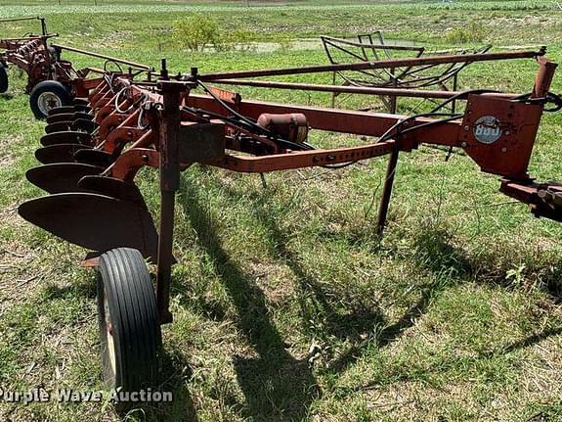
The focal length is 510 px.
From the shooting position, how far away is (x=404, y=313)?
3113 mm

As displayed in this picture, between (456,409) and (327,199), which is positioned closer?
(456,409)

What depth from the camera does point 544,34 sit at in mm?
26436

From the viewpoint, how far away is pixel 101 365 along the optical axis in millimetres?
2662

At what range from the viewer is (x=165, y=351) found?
2747 millimetres

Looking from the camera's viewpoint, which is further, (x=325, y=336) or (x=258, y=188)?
(x=258, y=188)

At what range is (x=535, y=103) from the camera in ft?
8.76

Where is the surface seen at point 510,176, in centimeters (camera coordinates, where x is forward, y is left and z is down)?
(288, -130, -19)

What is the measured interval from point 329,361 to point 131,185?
151 cm

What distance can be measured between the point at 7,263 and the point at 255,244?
1.77 meters

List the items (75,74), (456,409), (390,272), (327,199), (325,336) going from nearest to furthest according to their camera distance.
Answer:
(456,409) → (325,336) → (390,272) → (327,199) → (75,74)

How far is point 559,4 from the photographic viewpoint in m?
47.7

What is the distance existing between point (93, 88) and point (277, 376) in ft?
15.4

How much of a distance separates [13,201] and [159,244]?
2.98 metres

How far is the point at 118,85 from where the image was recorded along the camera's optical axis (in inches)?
188

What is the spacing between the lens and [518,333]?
286cm

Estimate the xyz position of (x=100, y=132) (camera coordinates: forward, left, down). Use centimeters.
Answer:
(403, 141, -61)

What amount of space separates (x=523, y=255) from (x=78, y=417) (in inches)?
114

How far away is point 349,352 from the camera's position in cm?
280

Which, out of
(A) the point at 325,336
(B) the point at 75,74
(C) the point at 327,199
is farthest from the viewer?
(B) the point at 75,74

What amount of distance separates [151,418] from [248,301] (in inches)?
41.4

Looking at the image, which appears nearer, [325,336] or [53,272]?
[325,336]

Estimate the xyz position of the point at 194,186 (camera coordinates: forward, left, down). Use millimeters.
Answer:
(4893, 828, -233)
